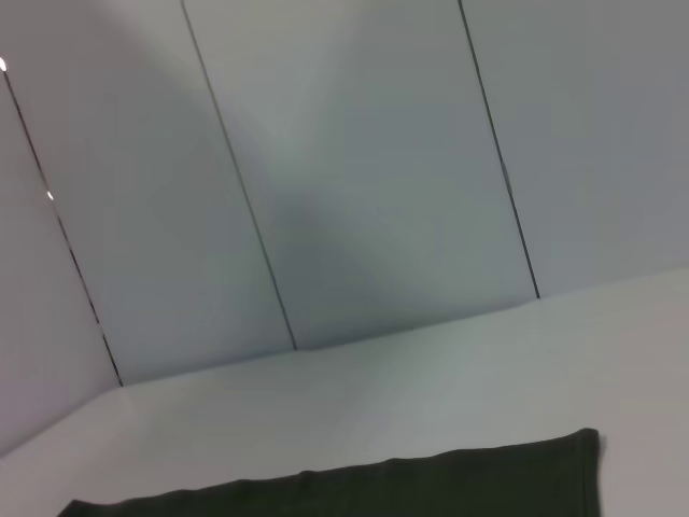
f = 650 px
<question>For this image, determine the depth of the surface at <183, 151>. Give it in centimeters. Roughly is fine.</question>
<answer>104 centimetres</answer>
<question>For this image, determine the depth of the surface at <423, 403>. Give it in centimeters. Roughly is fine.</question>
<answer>69 centimetres</answer>
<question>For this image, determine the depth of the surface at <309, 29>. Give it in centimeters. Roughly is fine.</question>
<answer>93 centimetres</answer>
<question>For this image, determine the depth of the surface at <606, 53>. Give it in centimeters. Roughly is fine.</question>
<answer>82 centimetres</answer>
